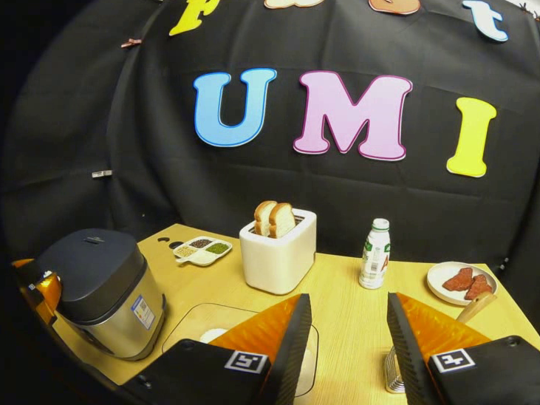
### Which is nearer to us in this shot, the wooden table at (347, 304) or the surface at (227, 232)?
the wooden table at (347, 304)

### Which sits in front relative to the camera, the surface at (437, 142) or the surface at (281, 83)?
the surface at (437, 142)

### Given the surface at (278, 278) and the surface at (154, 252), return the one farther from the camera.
the surface at (154, 252)

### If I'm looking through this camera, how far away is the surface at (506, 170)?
50.9 cm

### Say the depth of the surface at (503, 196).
53.5 cm

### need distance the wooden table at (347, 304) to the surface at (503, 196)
71.2 cm

